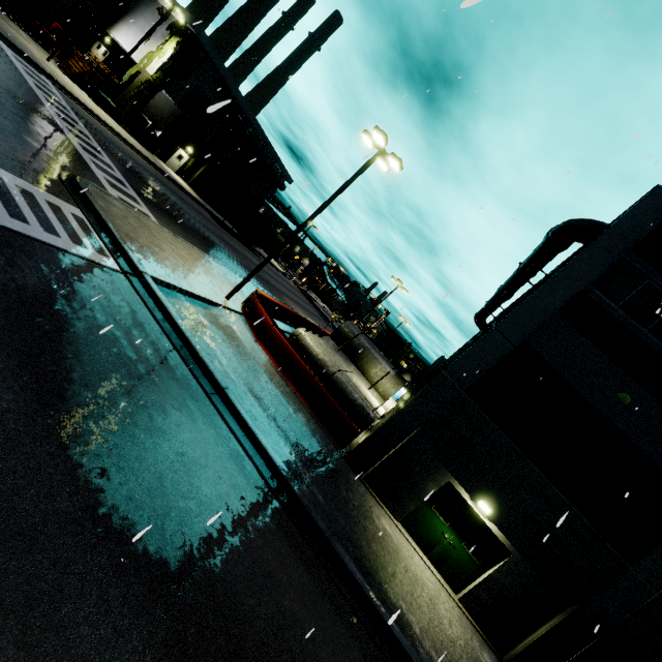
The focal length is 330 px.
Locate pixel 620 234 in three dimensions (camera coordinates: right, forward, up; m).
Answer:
(10.31, 11.80, 3.45)

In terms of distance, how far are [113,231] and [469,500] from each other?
15111 mm

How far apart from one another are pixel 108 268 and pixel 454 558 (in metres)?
14.8

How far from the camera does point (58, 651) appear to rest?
10.1ft

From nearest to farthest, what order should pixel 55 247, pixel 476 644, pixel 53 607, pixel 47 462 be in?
1. pixel 53 607
2. pixel 47 462
3. pixel 55 247
4. pixel 476 644

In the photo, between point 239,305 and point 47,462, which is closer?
point 47,462

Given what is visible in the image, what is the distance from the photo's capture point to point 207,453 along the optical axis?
268 inches

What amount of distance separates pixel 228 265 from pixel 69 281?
16731mm

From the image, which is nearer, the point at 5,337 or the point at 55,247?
the point at 5,337

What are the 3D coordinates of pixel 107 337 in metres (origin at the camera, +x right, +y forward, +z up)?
(-4.69, 6.94, -0.14)

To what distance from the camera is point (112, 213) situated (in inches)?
461

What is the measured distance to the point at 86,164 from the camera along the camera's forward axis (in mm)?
14312

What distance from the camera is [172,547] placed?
4703 mm

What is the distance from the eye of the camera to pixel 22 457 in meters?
4.00

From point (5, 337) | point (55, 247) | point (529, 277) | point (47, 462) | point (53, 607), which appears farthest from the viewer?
point (529, 277)

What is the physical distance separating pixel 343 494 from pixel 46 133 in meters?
17.7

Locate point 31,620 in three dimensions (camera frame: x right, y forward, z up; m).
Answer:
(-2.78, 3.08, -2.69)

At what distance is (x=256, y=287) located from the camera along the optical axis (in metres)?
24.6

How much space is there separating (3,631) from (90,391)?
3333mm

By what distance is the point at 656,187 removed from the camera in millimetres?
11781

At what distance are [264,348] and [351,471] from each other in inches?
246

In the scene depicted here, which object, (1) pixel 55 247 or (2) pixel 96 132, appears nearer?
(1) pixel 55 247

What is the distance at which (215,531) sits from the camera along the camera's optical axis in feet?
18.1
